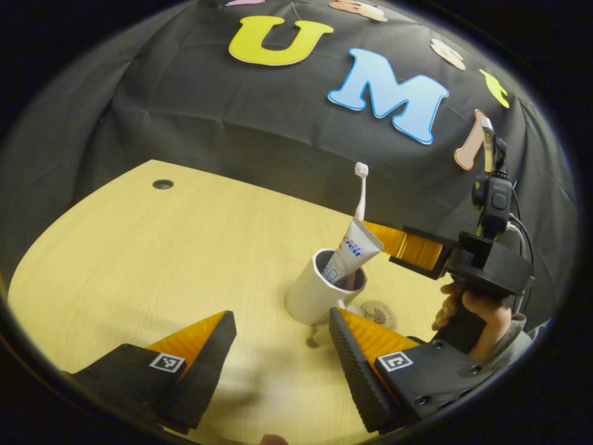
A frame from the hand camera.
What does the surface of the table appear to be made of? The surface appears to be made of light-coloured wood or a wood-look laminate.
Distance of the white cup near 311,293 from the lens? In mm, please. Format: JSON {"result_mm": 298}
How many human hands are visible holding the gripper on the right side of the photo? One hand.
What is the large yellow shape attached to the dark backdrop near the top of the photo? It is a decorative letter U.
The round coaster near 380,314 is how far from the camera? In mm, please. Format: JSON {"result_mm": 412}
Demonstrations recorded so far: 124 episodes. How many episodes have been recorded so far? So far, 124 episodes have been recorded.
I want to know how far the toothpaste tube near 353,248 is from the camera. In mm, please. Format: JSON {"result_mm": 252}
